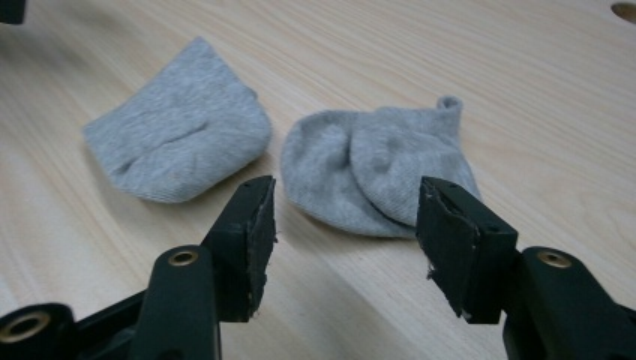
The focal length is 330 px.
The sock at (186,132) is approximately 8.4 centimetres in width.
